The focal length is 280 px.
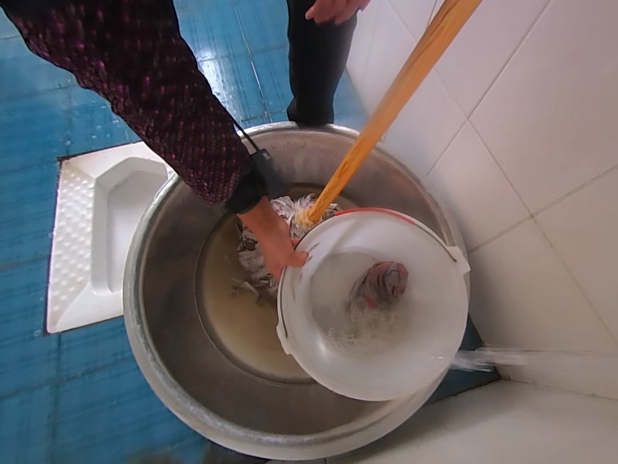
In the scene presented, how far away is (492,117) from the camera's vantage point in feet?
1.44

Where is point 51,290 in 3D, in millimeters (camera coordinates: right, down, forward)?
(-622, 140, 673)

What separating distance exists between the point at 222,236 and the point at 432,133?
525 mm

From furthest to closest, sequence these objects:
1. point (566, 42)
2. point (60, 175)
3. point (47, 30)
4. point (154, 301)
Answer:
1. point (60, 175)
2. point (154, 301)
3. point (566, 42)
4. point (47, 30)

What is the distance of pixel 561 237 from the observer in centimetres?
38.1

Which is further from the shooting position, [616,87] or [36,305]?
[36,305]

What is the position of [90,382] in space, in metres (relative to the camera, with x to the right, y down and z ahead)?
(-0.473, 0.326, 0.604)

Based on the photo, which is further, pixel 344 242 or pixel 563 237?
pixel 344 242

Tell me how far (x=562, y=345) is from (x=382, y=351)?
0.27 metres

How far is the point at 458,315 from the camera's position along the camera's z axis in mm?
442

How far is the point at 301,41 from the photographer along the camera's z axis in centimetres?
50.4

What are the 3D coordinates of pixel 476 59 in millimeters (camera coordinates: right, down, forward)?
(259, -265, 430)

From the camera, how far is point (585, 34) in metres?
0.30

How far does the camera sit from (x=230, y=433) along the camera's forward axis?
42.6 cm

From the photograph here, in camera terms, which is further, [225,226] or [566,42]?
[225,226]

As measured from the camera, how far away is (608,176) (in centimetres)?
31.0

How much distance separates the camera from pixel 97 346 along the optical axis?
639mm

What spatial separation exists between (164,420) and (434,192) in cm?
73.1

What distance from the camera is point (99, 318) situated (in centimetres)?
66.9

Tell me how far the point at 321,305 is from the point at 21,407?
665 millimetres

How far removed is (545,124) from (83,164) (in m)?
1.06

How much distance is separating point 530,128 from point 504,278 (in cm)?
25.5

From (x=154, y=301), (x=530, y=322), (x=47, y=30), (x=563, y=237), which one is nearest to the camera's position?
(x=47, y=30)
